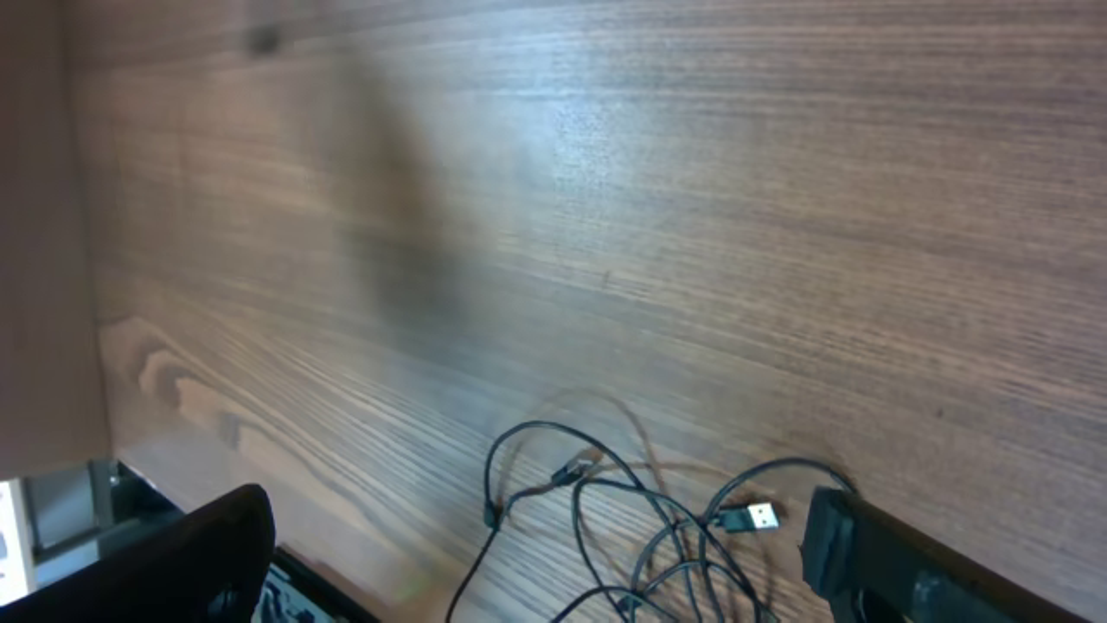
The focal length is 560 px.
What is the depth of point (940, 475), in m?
0.25
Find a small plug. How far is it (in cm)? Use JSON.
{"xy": [751, 518], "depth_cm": 29.2}
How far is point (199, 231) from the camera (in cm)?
54.8
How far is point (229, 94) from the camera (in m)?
0.48
